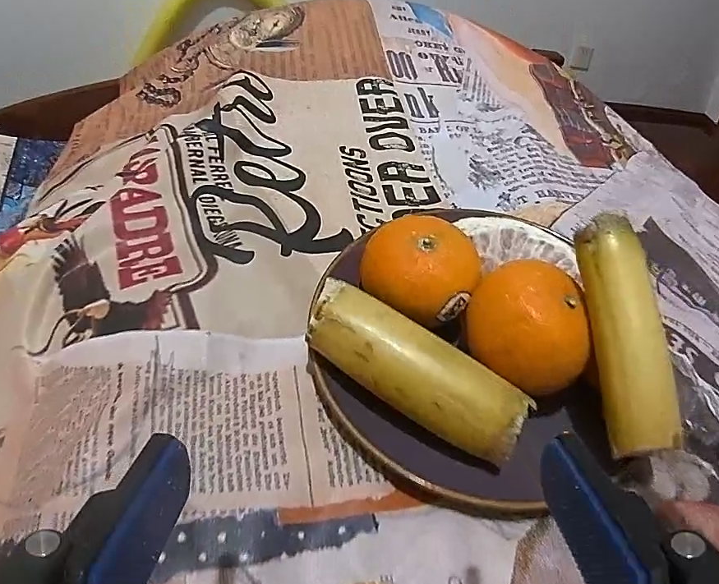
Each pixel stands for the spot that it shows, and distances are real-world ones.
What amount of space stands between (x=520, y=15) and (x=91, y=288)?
1640 millimetres

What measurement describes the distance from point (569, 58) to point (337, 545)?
1.873m

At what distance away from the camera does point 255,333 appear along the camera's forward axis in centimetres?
25.7

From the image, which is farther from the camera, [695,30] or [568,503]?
[695,30]

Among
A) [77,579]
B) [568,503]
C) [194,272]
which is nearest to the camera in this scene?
[77,579]

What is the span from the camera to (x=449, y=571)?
178 millimetres

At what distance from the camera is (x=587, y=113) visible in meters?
0.546

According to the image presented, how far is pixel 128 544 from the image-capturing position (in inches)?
2.91

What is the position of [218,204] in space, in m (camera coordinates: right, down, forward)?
(-0.101, -0.062, 0.348)

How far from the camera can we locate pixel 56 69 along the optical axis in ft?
3.893

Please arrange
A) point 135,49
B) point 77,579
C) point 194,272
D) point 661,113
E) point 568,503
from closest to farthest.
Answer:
point 77,579, point 568,503, point 194,272, point 135,49, point 661,113

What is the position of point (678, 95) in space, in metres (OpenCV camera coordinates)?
(1.421, -0.892, 1.815)

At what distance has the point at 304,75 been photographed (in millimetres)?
492

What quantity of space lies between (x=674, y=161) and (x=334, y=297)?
1.961 m

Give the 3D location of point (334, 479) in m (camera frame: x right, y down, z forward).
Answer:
(-0.011, 0.080, 0.205)

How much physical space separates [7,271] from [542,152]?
43.6 cm

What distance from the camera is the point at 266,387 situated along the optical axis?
237mm

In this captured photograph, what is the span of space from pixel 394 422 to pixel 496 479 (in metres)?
0.053

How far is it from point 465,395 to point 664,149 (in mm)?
2024

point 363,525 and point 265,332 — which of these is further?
point 265,332

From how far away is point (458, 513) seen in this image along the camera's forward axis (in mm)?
199

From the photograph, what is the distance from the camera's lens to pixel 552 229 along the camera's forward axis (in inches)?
13.18

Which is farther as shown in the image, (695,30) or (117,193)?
(695,30)
